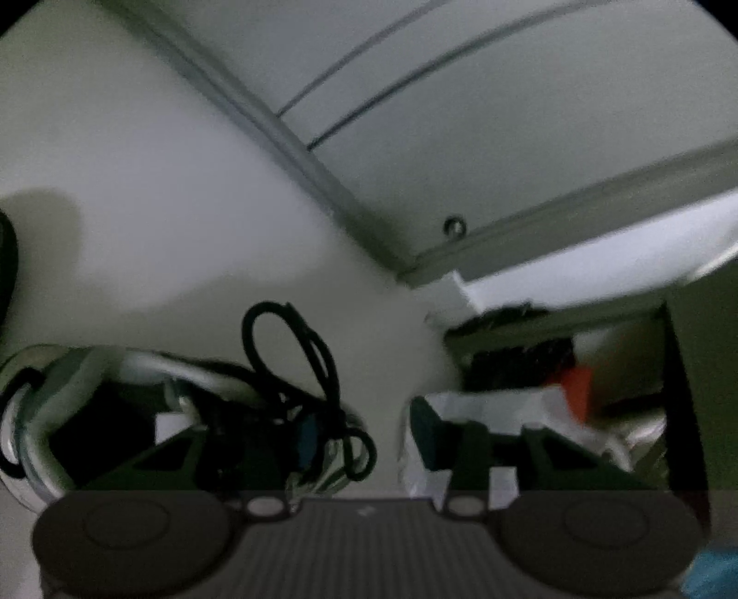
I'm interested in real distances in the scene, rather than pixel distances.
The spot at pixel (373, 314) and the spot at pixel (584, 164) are 0.316 meters apart.
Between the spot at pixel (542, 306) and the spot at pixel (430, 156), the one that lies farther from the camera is the spot at pixel (542, 306).
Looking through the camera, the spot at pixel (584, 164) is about 0.291 meters away.
